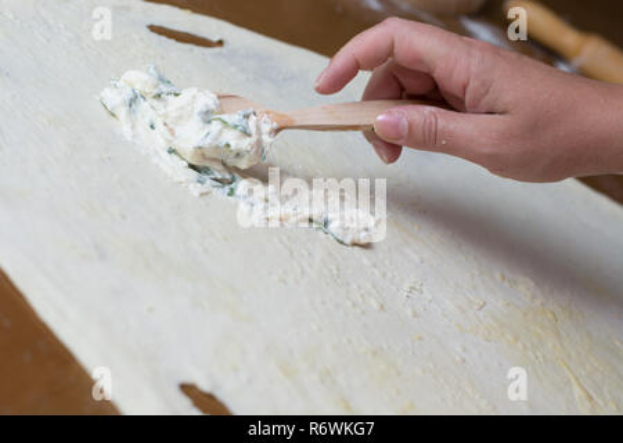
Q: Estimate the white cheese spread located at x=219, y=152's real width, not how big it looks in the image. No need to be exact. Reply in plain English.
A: Close to 5 cm.
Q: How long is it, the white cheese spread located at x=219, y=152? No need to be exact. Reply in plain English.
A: Probably 16 cm.
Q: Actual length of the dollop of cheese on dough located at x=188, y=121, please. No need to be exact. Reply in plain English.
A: around 9 cm
